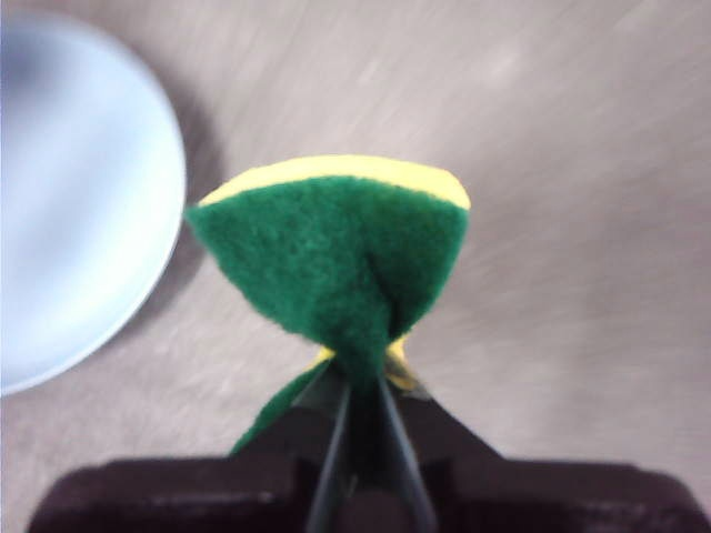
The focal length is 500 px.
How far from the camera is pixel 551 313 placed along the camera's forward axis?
0.832 feet

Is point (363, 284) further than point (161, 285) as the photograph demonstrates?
No

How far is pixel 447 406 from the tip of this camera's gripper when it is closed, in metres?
0.127

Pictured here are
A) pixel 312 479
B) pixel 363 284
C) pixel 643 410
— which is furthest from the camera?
pixel 643 410

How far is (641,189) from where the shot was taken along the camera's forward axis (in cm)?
26.6

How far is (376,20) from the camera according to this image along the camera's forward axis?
295mm

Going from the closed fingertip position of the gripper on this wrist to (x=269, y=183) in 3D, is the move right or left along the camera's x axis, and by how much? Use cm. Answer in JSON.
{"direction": "left", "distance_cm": 2.2}

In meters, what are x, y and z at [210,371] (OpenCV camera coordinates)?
(-0.077, 0.054, 0.252)

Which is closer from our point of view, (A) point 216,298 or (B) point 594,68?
(A) point 216,298

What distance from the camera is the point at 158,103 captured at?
0.254m

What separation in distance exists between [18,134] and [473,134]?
251 mm

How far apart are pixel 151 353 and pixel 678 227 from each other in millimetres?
278

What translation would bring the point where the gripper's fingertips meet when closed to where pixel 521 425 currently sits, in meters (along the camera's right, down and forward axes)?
(0.076, 0.052, 0.108)

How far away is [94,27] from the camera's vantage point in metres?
0.298

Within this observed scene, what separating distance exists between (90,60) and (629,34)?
299 millimetres

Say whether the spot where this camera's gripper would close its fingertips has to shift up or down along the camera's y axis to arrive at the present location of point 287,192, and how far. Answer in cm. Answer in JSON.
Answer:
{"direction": "up", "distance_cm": 4.3}

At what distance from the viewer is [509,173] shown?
10.64 inches

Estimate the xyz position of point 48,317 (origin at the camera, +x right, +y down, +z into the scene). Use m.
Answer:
(-0.158, 0.026, 0.252)

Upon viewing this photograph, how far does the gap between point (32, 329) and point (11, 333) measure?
11 mm

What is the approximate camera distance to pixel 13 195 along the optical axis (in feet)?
0.880

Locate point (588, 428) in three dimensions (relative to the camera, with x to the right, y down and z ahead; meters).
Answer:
(0.107, 0.078, 0.241)

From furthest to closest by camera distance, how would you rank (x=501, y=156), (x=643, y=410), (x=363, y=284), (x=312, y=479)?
(x=501, y=156), (x=643, y=410), (x=363, y=284), (x=312, y=479)

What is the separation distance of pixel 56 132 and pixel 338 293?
24.5cm

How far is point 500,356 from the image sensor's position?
250mm

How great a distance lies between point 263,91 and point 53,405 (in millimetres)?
198

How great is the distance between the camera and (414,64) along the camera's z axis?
0.941 feet

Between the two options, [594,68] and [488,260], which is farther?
[594,68]
